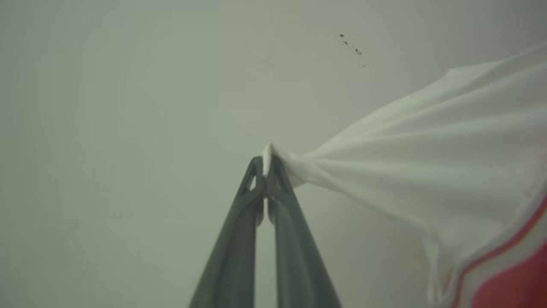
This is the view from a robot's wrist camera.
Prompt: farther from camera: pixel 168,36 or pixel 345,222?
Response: pixel 168,36

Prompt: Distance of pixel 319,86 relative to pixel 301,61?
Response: about 6.8 cm

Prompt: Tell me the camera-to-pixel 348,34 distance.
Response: about 44.5 cm

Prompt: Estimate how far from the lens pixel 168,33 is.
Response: about 46.0 cm

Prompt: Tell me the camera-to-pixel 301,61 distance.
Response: about 43.9 cm

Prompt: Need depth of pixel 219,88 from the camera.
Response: about 43.2 cm

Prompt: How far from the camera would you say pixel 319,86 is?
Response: about 42.6 cm

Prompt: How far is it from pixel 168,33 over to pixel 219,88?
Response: about 18.4 cm

